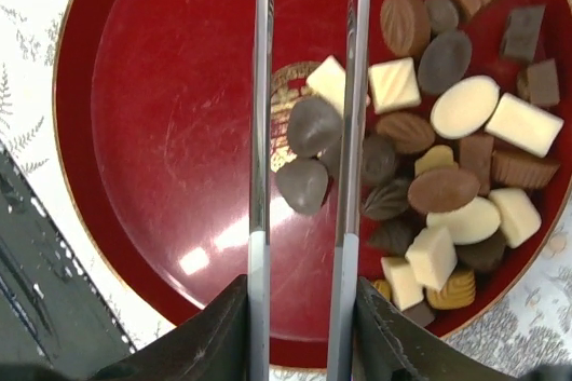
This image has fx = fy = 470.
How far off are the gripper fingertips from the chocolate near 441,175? 131 mm.
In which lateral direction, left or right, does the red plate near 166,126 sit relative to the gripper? Left!
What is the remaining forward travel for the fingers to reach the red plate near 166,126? About 157 mm along the axis.
